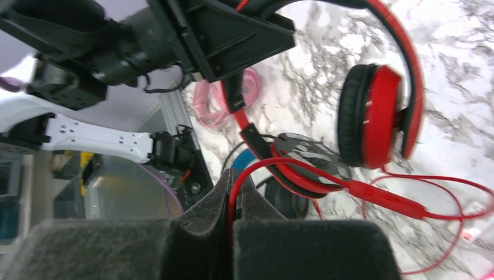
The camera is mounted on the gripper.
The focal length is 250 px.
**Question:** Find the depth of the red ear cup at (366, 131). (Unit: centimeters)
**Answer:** 19.7 cm.

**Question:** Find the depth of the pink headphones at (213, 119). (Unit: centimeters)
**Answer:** 65.1 cm.

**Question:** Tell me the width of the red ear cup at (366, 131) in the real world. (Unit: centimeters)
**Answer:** 4.1 cm.

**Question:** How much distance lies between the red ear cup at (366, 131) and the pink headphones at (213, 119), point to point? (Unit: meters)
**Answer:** 0.491 m.

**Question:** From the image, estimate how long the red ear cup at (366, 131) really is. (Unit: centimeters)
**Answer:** 8.5 cm.

